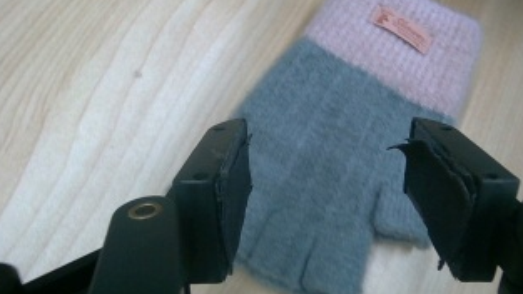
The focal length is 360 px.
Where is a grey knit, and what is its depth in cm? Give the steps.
Location: (326, 117)
Endpoints: (273, 283), (383, 86)
Size in pixels = sqrt((383 - 273)**2 + (283 - 86)**2) = 226 px
Physical size ~ 11.1 cm
Depth = focal length * physical size / size in pixels = 360 * 11.1 / 226 = 17.7 cm
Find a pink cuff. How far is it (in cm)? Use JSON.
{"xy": [428, 76], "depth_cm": 19.4}
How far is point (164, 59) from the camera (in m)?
0.194
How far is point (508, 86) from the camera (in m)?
0.220
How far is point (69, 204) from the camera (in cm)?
16.5
